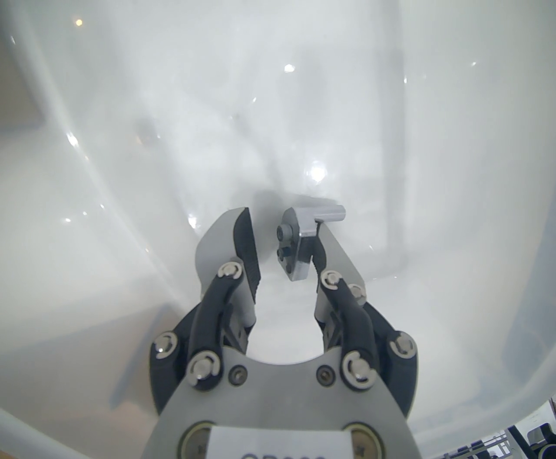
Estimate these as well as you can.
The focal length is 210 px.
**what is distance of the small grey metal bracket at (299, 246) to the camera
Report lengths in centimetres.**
11.5 centimetres

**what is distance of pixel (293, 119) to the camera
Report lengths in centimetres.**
10.8 centimetres

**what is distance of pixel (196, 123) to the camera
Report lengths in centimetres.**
10.5 centimetres

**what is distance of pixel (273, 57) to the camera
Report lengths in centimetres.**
9.5 centimetres

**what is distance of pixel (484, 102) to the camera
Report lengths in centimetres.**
10.8 centimetres

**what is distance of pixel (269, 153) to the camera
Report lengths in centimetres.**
11.5 centimetres

